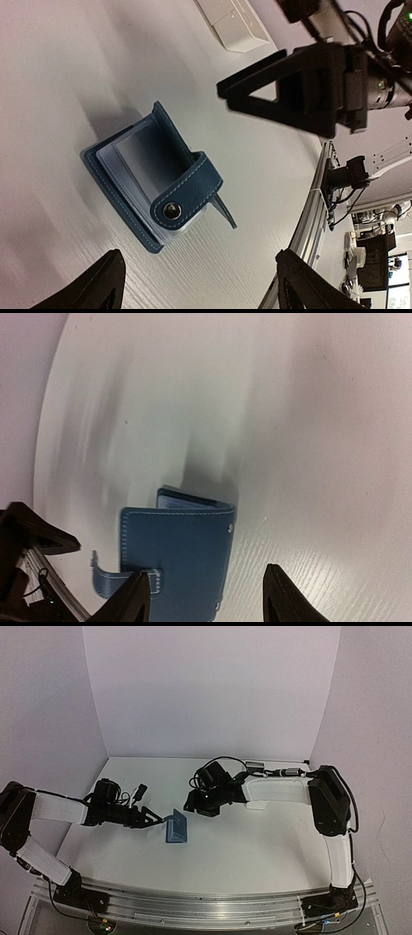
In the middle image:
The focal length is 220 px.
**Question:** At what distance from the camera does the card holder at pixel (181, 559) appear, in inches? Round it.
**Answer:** 5

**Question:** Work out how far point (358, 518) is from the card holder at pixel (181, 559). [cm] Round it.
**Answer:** 12

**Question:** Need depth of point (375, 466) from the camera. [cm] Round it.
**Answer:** 11

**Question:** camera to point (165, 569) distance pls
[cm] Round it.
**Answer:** 13

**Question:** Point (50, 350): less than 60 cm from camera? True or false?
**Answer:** True.

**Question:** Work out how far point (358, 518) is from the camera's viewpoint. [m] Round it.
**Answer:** 0.12

